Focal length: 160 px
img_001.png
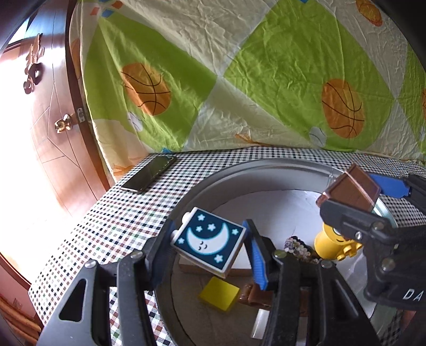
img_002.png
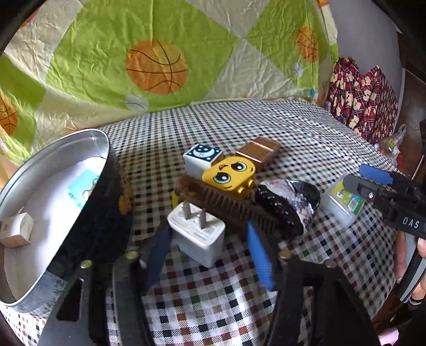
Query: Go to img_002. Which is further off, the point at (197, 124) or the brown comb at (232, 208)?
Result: The point at (197, 124)
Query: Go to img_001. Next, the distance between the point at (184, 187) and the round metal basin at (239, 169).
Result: ~13.0 centimeters
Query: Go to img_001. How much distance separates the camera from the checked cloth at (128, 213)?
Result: ~27.3 centimeters
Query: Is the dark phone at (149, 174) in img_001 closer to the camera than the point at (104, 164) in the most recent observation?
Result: No
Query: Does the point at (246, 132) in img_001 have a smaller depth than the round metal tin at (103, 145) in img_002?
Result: No
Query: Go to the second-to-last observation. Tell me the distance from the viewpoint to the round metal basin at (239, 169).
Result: ~23.0 centimeters
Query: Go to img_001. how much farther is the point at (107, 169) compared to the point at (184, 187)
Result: ~21.1 centimeters
